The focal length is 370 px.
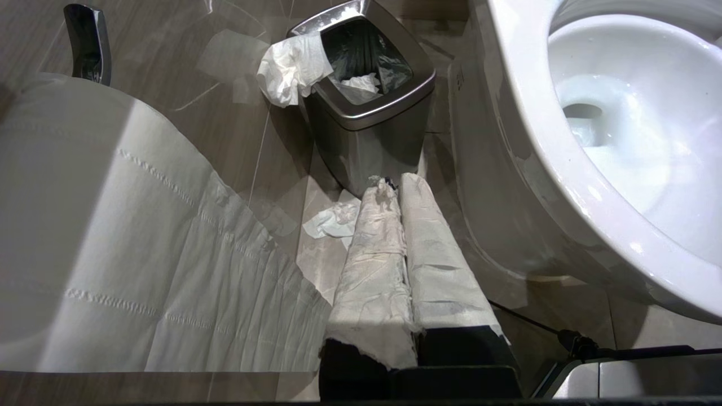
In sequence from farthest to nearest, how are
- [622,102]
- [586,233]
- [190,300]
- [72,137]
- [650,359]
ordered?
[622,102]
[650,359]
[586,233]
[190,300]
[72,137]

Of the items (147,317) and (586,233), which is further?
(586,233)

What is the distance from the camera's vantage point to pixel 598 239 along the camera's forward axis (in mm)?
318

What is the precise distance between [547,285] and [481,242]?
145 mm

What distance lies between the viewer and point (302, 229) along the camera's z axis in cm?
78.1

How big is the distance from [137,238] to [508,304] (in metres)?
0.676

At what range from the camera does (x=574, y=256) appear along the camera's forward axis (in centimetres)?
39.5

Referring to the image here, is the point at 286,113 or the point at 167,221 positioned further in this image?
the point at 286,113

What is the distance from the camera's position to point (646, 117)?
537mm

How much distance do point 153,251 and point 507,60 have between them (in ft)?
1.278

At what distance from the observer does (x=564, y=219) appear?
351 millimetres

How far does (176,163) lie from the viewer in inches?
6.67

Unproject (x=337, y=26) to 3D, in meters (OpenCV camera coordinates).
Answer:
(-0.039, -0.297, 0.612)

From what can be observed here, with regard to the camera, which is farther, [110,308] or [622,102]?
[622,102]

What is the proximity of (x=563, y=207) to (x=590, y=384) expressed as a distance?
22.8 centimetres

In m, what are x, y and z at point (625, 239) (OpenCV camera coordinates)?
(0.223, 0.029, 0.309)

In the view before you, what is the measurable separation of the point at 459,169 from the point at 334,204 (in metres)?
0.280

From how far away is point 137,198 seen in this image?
149mm

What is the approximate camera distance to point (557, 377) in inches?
16.76

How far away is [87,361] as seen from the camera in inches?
5.18

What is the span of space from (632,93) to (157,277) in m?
0.659

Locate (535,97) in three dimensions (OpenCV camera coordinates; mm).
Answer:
(179, -111, 378)

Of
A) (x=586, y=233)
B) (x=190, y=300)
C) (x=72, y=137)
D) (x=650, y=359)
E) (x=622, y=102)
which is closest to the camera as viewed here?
(x=72, y=137)
